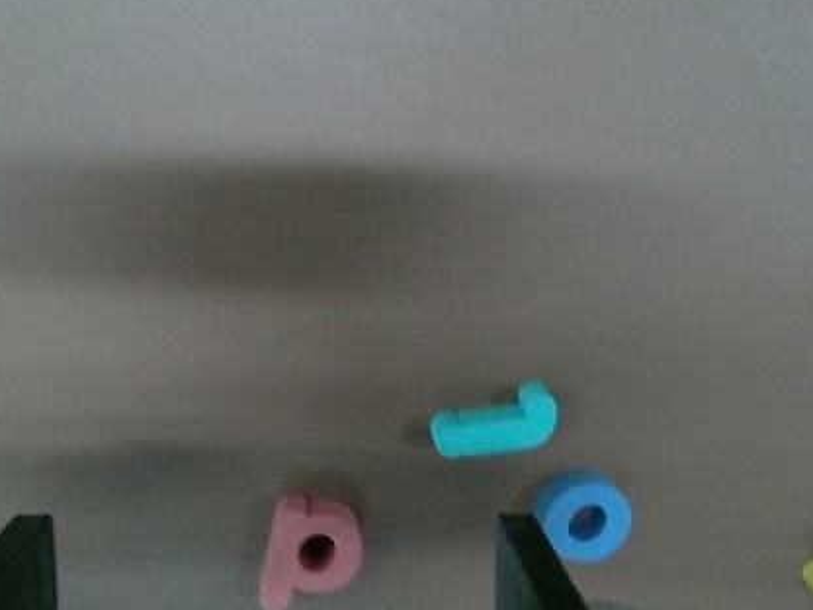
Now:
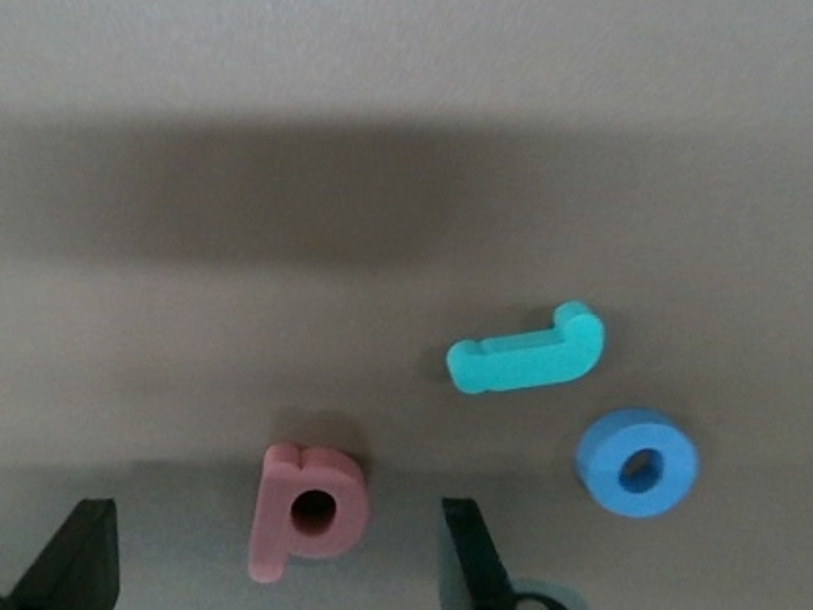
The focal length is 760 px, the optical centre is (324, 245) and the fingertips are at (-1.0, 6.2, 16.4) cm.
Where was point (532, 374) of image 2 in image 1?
[499, 443]
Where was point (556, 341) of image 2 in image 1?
[518, 415]
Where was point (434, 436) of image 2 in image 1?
[417, 491]
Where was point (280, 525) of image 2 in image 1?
[288, 563]
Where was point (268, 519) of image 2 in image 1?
[278, 558]
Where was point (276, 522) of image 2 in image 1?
[285, 561]
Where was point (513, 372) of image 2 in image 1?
[483, 440]
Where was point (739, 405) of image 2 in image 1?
[667, 470]
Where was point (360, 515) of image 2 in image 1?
[356, 556]
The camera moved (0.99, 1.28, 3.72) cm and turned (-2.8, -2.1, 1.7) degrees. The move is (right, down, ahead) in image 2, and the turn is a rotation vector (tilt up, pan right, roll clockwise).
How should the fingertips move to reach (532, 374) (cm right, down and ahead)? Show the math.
Match in image 1: (499, 443)
Lens distortion: small
Corrected for the turn = (499, 443) rotated by (2.8, 2.1, -1.7) degrees = (532, 400)
Shift in y = 400 − 374 = 26 px
Pixels from centre = 400 − 245 = 155 px
Depth = (focal length × move down − pixels from centre × move ahead) ÷ shift = (760 × 1.28 − 155 × 3.72) ÷ 26 = (972.8 − 576.6) ÷ 26 = 396.2 ÷ 26 = 15.2 cm
Right of the camera = (x − centre x) × depth ÷ focal length = (532 − 324) × 15.2 ÷ 760 = 4.2 cm
Down from the camera = (y − centre y) × depth ÷ focal length = (374 − 245) × 15.2 ÷ 760 = 2.6 cm
Offset = (right, down, depth) − fingertips = (4.2, 2.6, 15.2) − (-1.0, 6.2, 16.4) = (5.2, -3.6, -1.2) cm
Between the fingers? no
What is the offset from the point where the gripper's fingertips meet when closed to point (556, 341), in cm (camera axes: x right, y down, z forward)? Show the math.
Match in image 1: (518, 415)
Lens distortion: small
Corrected for the turn = (518, 415) rotated by (2.8, 2.1, -1.7) degrees = (550, 372)
Shift in y = 372 − 341 = 31 px
Pixels from centre = 372 − 245 = 127 px
Depth = (focal length × move down − pixels from centre × move ahead) ÷ shift = (760 × 1.28 − 127 × 3.72) ÷ 31 = (972.8 − 472.44) ÷ 31 = 500.36 ÷ 31 = 16.1 cm
Right of the camera = (x − centre x) × depth ÷ focal length = (556 − 324) × 16.1 ÷ 760 = 4.9 cm
Down from the camera = (y − centre y) × depth ÷ focal length = (341 − 245) × 16.1 ÷ 760 = 2.0 cm
Offset = (right, down, depth) − fingertips = (4.9, 2.0, 16.1) − (-1.0, 6.2, 16.4) = (5.9, -4.2, -0.3) cm
Between the fingers? no
